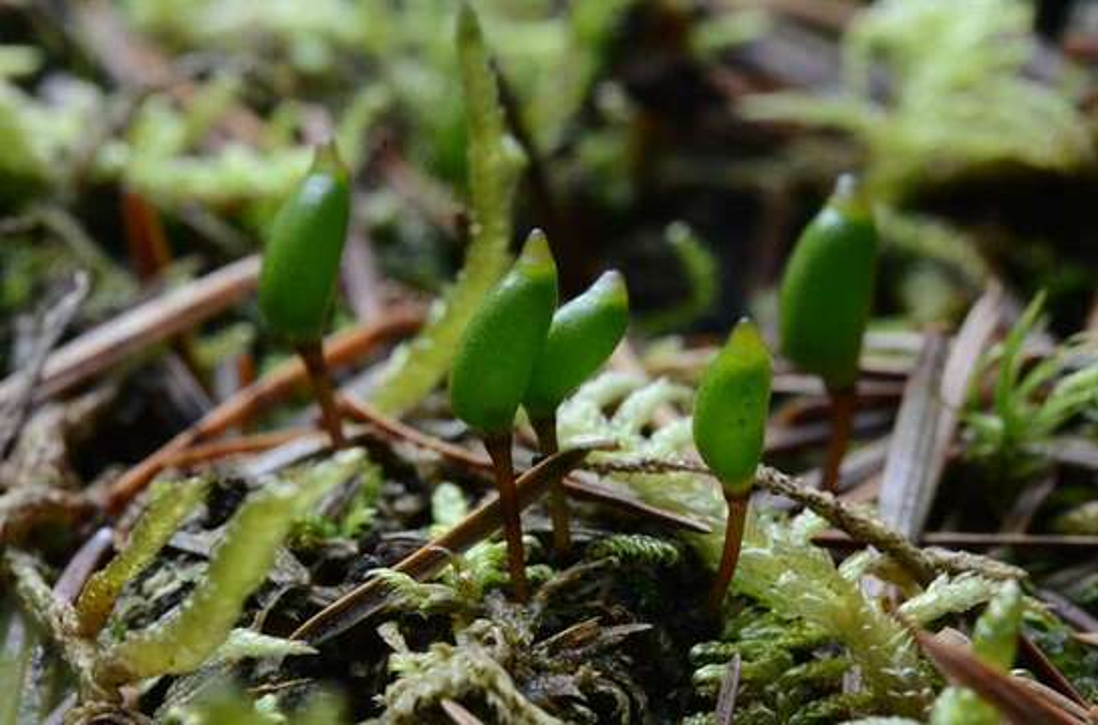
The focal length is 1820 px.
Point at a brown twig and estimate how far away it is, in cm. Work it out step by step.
Pixel: (839, 520)
Edges: (589, 464), (1024, 576)
Apparent size = sqrt((1024 - 589)^2 + (576 - 464)^2) = 449 px
Actual size: about 1.4 cm
Distance = focal length * actual size / apparent size = 1820 * 1.4 / 449 = 5.7 cm
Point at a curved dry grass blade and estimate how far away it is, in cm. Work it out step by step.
Pixel: (436, 548)
Edges: (291, 637), (593, 448)
Apparent size = sqrt((593 - 291)^2 + (637 - 448)^2) = 356 px
Actual size: about 1.1 cm
Distance = focal length * actual size / apparent size = 1820 * 1.1 / 356 = 5.6 cm
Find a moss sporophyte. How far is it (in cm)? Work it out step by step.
Pixel: (506, 373)
Edges: (518, 599), (534, 232)
Apparent size = sqrt((534 - 518)^2 + (599 - 232)^2) = 367 px
Actual size: about 1.0 cm
Distance = focal length * actual size / apparent size = 1820 * 1.0 / 367 = 5.0 cm
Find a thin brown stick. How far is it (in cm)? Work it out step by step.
Pixel: (488, 470)
Edges: (343, 409), (706, 530)
Apparent size = sqrt((706 - 343)^2 + (530 - 409)^2) = 383 px
Actual size: about 1.3 cm
Distance = focal length * actual size / apparent size = 1820 * 1.3 / 383 = 6.2 cm
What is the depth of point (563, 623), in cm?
5.3
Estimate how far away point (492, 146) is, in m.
0.066
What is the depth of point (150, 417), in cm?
7.1
